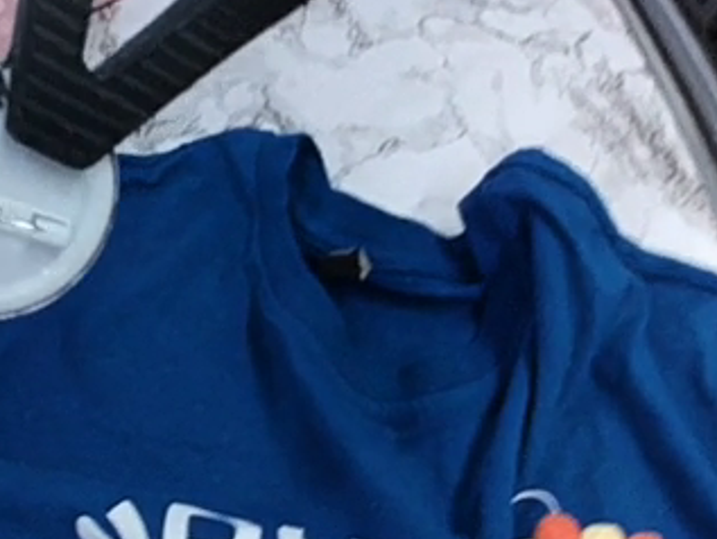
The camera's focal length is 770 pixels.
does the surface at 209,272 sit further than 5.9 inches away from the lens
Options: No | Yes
Yes

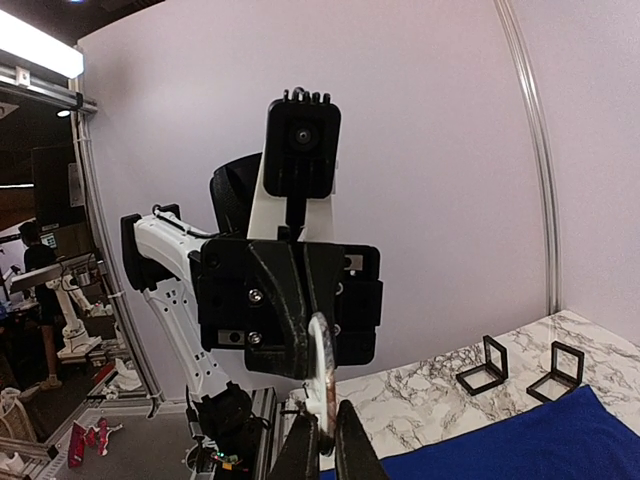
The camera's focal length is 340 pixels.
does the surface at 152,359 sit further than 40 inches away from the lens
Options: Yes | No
No

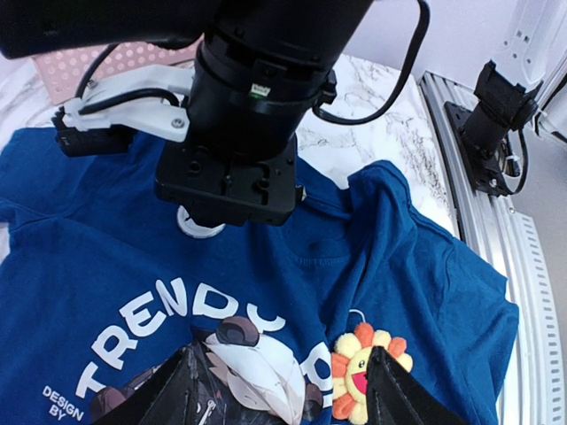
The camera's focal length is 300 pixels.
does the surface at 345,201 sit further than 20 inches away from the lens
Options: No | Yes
No

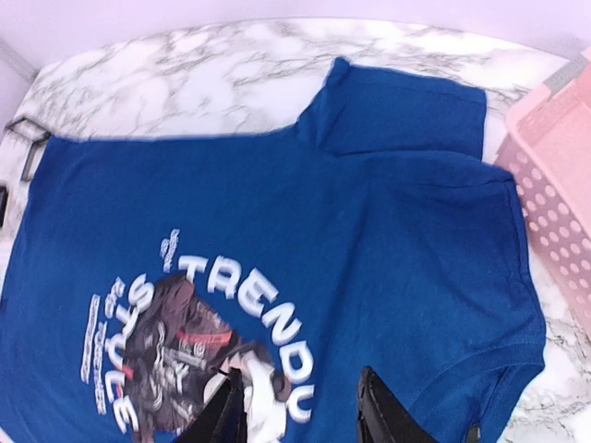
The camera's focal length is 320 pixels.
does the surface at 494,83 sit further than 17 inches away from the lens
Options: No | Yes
No

